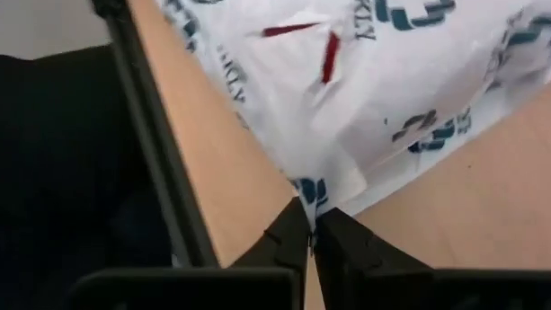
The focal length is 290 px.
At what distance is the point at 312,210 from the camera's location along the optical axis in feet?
0.291

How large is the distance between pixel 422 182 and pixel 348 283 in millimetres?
73

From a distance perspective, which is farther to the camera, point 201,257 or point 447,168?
point 201,257

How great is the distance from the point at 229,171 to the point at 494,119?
114 mm

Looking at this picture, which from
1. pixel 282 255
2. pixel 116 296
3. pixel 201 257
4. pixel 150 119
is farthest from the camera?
pixel 150 119

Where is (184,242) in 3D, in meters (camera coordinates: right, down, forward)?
(-0.044, 0.042, 0.141)

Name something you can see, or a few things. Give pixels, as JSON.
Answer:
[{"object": "packet", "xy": [377, 68]}]

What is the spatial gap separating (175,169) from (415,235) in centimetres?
11.5

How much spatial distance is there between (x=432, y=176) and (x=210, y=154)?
0.100 metres

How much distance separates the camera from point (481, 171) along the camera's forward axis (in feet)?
0.364

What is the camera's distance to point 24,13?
130.1 cm

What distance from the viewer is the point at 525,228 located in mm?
104

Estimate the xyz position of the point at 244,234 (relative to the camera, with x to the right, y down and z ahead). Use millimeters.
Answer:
(-14, 36, 133)

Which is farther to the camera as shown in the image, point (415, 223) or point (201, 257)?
point (201, 257)

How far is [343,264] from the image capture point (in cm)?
6.4

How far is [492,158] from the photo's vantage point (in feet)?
0.363

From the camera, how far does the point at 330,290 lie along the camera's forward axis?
7.6 centimetres

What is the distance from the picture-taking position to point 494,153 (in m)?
0.111
